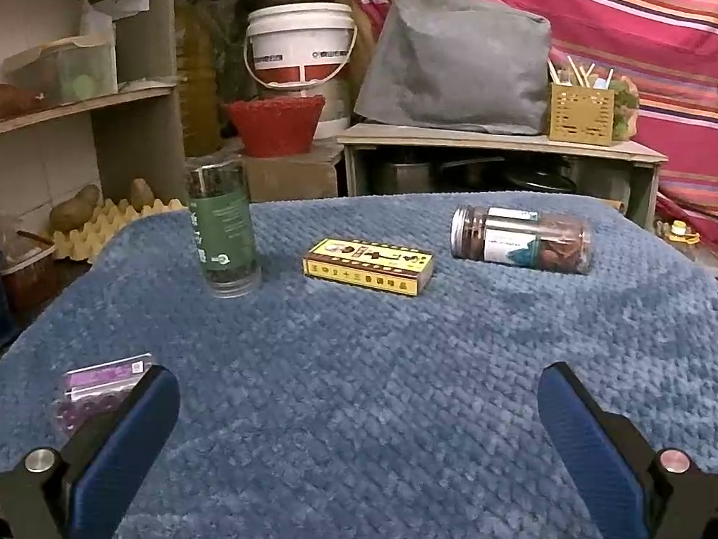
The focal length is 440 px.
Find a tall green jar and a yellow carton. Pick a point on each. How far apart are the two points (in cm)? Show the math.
Tall green jar: pixel (223, 228), depth ≈ 38.4 cm
Yellow carton: pixel (368, 267), depth ≈ 41.2 cm
Difference in the image plane ≈ 13.7 cm
Depth difference = 41.2 - 38.4 = 2.8 cm
Total distance = √(difference in the image plane² + depth difference²) = √(13.7² + 2.8²) = 14.0 cm
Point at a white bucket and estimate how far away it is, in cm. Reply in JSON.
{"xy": [300, 43], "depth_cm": 104.2}
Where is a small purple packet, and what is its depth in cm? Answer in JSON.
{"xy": [101, 388], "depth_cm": 26.3}
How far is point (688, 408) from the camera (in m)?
0.22
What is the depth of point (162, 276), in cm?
44.1
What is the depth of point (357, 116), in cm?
120.5
